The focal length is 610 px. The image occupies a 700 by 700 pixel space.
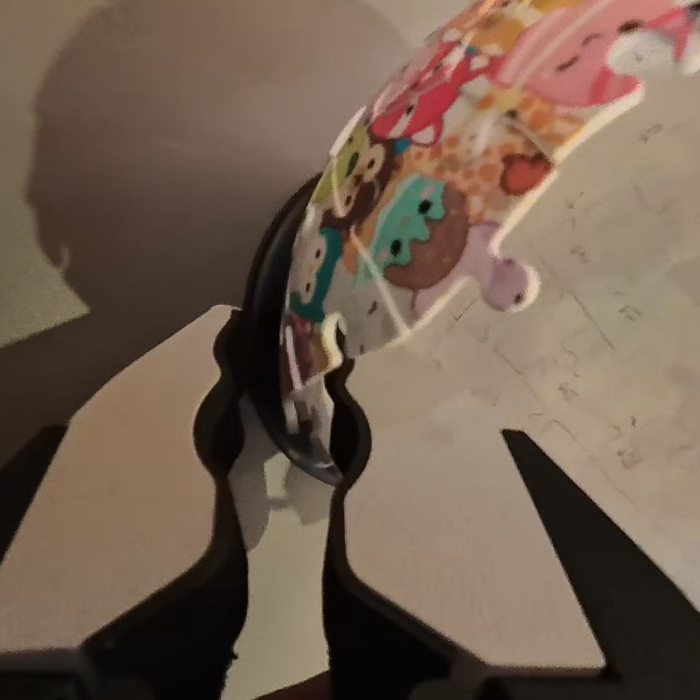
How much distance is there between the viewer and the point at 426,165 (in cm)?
8.2

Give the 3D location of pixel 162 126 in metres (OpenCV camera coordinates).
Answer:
(-0.042, -0.048, 0.129)

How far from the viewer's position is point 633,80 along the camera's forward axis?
68 millimetres

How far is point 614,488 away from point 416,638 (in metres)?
0.04

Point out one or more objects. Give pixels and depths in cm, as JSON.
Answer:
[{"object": "ball", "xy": [462, 196], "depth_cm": 7.8}]

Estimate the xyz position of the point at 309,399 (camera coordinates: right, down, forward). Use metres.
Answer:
(-0.008, 0.009, 0.109)

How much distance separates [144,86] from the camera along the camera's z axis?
0.412ft

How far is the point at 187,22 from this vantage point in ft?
0.43

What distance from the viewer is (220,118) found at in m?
0.14

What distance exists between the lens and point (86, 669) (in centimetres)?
5.8

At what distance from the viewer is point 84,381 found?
0.12 m

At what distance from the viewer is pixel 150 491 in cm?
7.8
